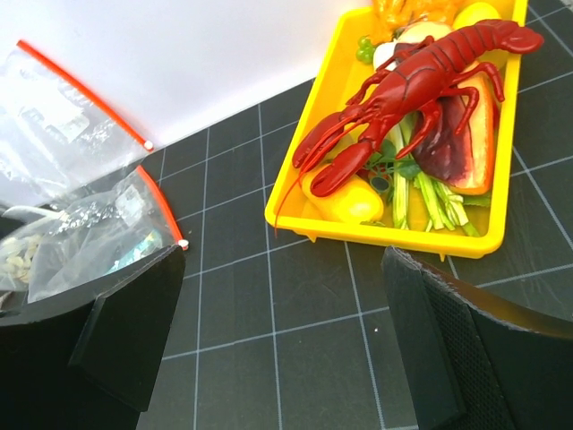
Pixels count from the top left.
How far away from the viewer does the spot at pixel (70, 88) sit?
Options: 33.1 cm | 106.4 cm | 59.4 cm
Answer: 59.4 cm
What's the distance from my viewpoint to the spot at pixel (25, 317)?
Options: 33.5 cm | 7.1 cm | 15.4 cm
Answer: 7.1 cm
How far off is the spot at pixel (351, 56) from whoever took this picture?
Options: 55.3 cm | 19.1 cm | 27.2 cm | 38.8 cm
Answer: 55.3 cm
How do the spot at pixel (108, 142) and the spot at pixel (91, 277) compare, which is closer to the camera?
Options: the spot at pixel (108, 142) | the spot at pixel (91, 277)
Answer: the spot at pixel (91, 277)
From the camera, how far is the spot at pixel (113, 120)?
Options: 65.4 cm | 33.3 cm | 46.7 cm
Answer: 65.4 cm
what is distance of the spot at pixel (159, 159) to the camera
Options: 68.1 cm | 40.0 cm
Answer: 68.1 cm
